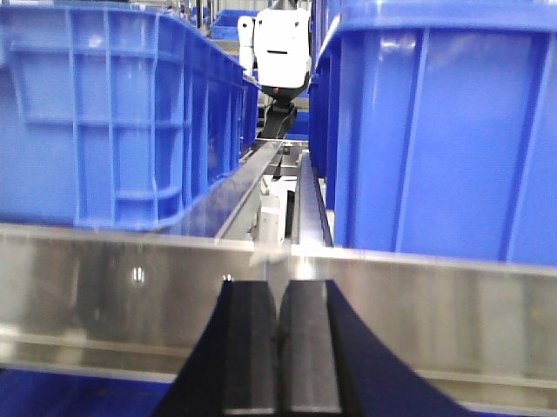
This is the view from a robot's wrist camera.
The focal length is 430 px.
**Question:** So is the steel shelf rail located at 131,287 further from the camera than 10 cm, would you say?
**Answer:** Yes.

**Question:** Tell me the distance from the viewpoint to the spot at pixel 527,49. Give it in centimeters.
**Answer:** About 23.7 cm.

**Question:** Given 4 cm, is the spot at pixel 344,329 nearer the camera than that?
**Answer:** No.

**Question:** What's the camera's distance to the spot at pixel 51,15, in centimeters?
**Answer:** About 27.8 cm.

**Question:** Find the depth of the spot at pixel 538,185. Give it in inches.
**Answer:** About 10.2 in.

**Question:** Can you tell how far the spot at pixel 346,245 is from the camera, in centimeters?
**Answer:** About 29.4 cm.

